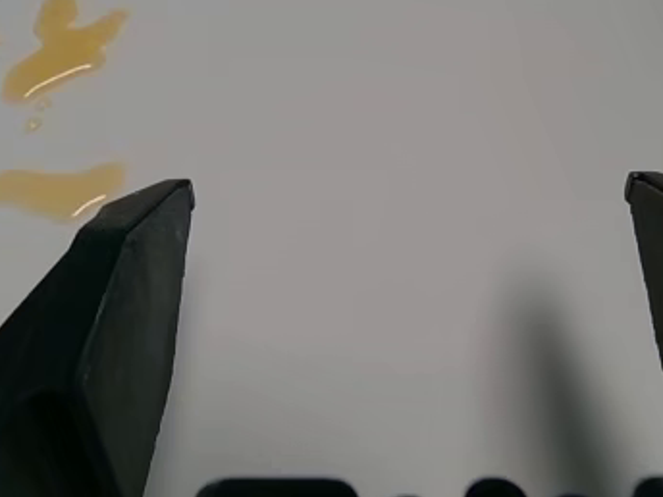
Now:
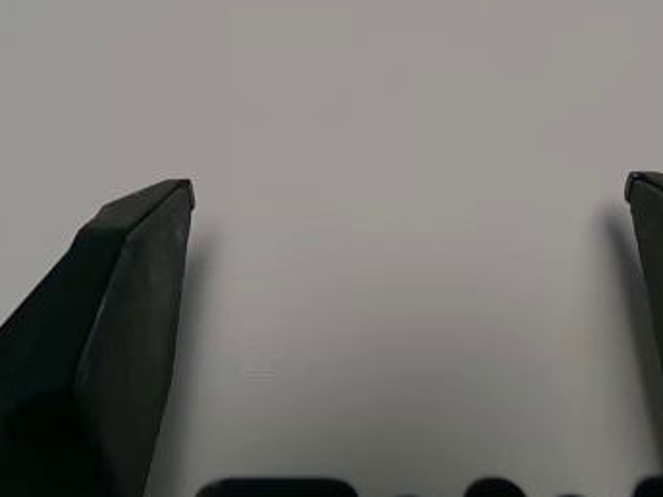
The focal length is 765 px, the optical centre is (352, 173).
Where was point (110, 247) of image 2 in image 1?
on the gripper
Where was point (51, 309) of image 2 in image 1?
on the gripper
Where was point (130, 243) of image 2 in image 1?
on the gripper
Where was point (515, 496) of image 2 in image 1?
on the gripper
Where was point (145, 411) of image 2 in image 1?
on the gripper
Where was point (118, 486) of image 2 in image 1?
on the gripper
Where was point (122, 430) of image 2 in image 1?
on the gripper
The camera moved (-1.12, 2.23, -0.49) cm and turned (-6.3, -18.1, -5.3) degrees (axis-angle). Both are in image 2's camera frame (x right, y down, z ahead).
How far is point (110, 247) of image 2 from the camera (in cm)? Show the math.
Match in image 1: it moves with the camera, so can't triangulate
Estimated depth ≈ 9.5 cm
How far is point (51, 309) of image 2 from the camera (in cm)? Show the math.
Match in image 1: it moves with the camera, so can't triangulate
Estimated depth ≈ 8.5 cm
